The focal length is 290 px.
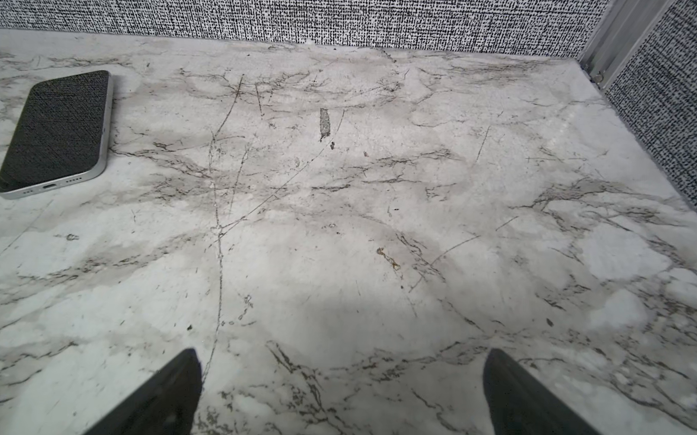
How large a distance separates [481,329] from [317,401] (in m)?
0.098

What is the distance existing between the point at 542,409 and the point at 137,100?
36.9 centimetres

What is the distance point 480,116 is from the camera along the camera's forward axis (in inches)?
11.07

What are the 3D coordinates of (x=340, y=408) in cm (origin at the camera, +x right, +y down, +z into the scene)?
(-0.4, 8.8, 14.8)

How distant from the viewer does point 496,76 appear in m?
0.322

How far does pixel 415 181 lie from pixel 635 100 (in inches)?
12.84

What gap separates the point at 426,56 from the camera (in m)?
0.343

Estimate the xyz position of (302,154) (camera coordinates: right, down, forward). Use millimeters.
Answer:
(-40, -51, 246)

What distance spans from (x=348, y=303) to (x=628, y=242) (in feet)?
0.655

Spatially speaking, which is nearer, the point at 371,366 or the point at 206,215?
the point at 371,366

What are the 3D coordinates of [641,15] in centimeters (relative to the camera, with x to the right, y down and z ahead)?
(33.3, -21.5, 32.2)

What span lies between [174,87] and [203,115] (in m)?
0.062

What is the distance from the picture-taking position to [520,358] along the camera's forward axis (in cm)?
16.3

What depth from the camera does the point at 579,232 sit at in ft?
0.687

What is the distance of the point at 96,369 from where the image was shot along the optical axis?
0.503ft

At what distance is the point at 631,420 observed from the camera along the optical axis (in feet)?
0.489

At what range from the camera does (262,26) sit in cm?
38.6

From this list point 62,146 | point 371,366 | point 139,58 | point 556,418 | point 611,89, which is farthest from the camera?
point 611,89

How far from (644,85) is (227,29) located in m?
0.527

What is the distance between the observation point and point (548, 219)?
215mm

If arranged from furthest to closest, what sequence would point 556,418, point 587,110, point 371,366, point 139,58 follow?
point 139,58 > point 587,110 > point 371,366 > point 556,418

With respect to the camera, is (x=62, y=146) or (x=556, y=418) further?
(x=62, y=146)

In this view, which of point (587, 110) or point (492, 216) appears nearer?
point (492, 216)
